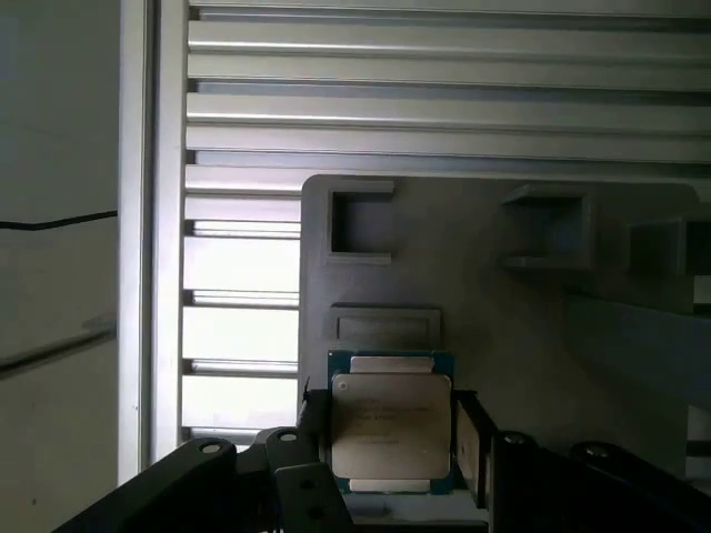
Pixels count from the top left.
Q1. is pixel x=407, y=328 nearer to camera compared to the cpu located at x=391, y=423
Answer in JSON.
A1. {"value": false}

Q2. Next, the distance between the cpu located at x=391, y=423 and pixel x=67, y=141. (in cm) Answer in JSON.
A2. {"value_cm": 123.0}

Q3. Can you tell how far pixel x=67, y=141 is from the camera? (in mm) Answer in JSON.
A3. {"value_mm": 1072}

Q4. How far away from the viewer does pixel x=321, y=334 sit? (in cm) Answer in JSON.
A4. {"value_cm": 24.0}

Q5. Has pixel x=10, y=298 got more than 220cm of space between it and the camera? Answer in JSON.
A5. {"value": false}

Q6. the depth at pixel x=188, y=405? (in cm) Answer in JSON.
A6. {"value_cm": 25.1}

